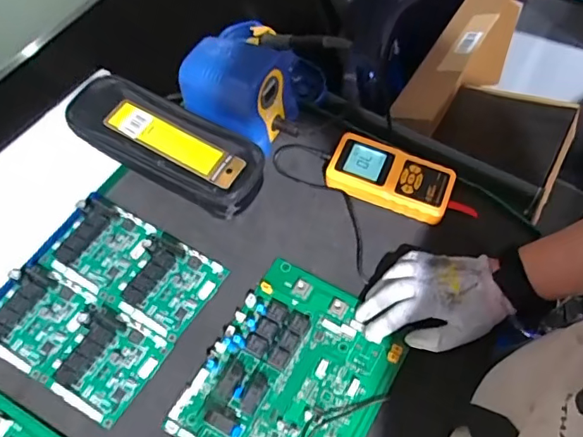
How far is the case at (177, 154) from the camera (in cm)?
58.0
